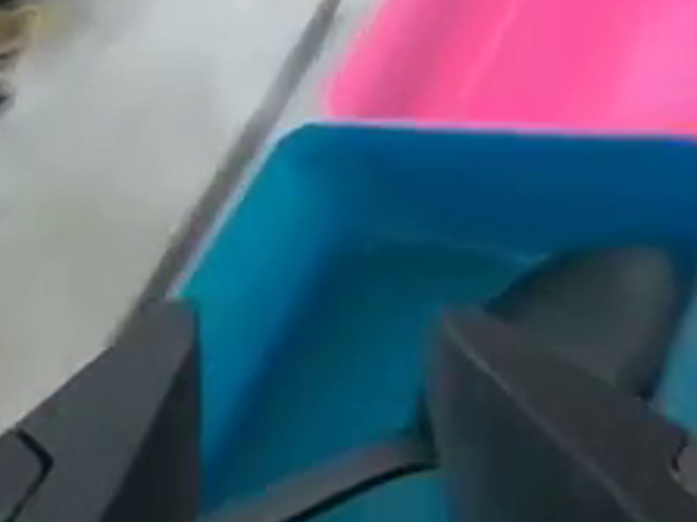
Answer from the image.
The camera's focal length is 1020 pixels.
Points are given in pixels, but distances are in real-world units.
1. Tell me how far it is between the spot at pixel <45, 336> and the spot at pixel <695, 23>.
That's roughly 1734 mm.
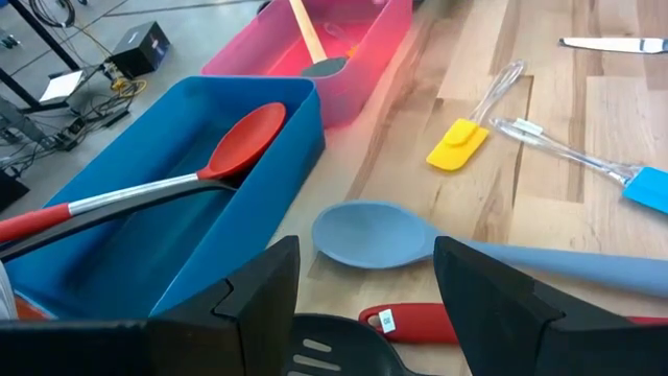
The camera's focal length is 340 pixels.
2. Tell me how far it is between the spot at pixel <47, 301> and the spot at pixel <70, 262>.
That's roughly 42 mm.
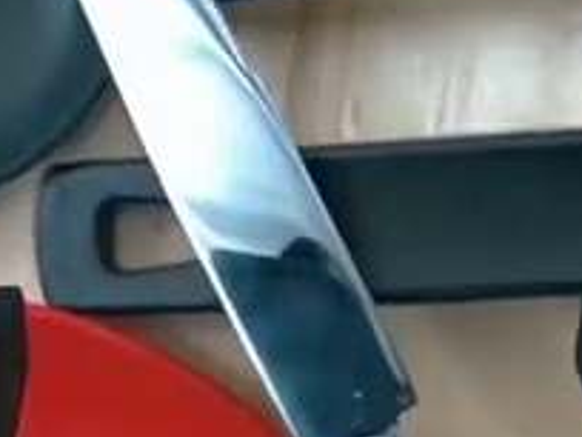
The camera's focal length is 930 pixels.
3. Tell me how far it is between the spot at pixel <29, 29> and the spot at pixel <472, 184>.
That's roughly 59 mm.
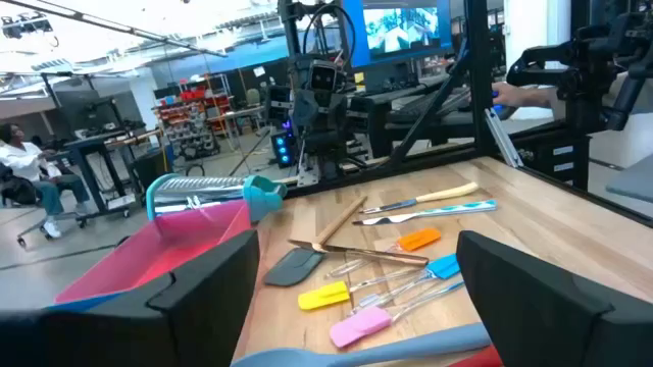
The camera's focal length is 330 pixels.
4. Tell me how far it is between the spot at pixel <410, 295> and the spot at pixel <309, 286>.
That's roughly 102 mm.
